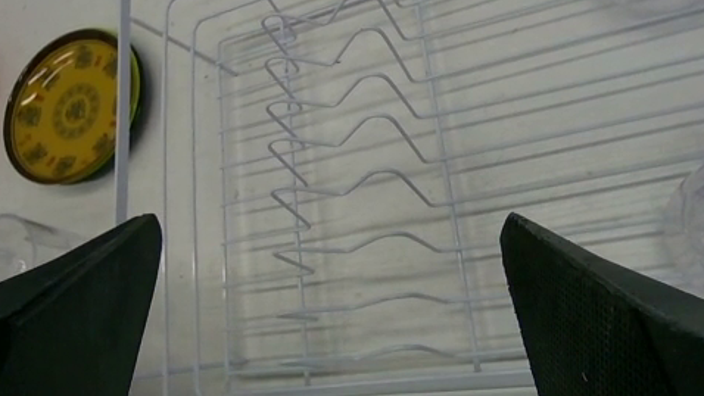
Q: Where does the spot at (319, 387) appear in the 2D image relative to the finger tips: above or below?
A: below
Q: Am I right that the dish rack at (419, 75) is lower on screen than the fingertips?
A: no
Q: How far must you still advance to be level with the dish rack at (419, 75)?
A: approx. 22.4 centimeters
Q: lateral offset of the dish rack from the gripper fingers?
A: right by 6.5 centimeters
